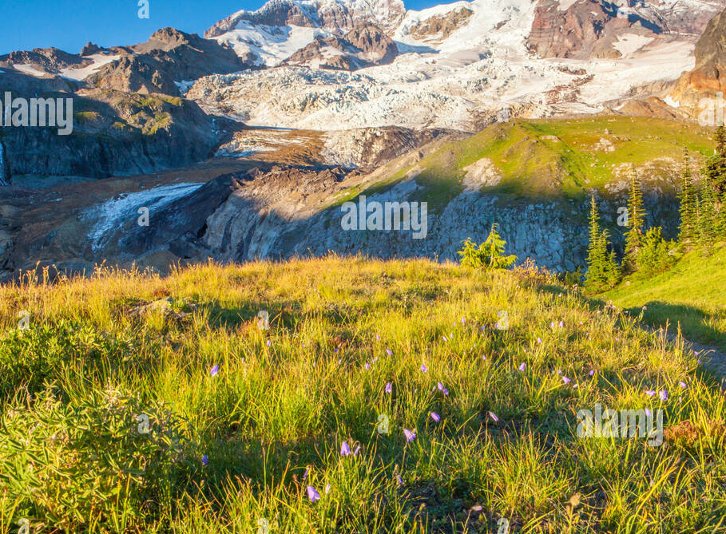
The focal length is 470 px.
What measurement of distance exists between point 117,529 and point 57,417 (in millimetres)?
698

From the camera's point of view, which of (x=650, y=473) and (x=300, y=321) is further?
(x=300, y=321)

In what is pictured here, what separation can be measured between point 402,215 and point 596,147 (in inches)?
963

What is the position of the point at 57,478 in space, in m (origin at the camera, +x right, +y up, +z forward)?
(-1.52, -1.05, 2.44)

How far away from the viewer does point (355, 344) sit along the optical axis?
19.1ft

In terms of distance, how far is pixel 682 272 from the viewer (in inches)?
1211

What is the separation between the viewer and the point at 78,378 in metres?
4.19

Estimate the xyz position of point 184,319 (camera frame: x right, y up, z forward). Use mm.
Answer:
(-2536, -746, 6818)

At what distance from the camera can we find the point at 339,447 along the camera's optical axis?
324cm

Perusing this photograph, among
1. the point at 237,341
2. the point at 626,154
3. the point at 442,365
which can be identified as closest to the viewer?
the point at 442,365

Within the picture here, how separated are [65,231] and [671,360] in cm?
7914

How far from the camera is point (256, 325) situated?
6.42 metres

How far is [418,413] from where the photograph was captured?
144 inches

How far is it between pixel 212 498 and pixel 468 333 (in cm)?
390

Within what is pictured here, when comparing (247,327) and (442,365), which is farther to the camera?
(247,327)

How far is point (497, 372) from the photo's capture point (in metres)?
4.57

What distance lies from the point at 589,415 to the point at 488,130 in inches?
2463

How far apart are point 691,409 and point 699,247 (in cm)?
3820

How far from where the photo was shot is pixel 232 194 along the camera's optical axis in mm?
69653

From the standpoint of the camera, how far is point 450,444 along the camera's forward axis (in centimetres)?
317

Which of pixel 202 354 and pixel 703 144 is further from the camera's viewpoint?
pixel 703 144

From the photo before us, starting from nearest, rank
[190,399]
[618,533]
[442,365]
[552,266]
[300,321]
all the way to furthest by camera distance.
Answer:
1. [618,533]
2. [190,399]
3. [442,365]
4. [300,321]
5. [552,266]

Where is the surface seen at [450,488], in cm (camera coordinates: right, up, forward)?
(55, -136, 290)
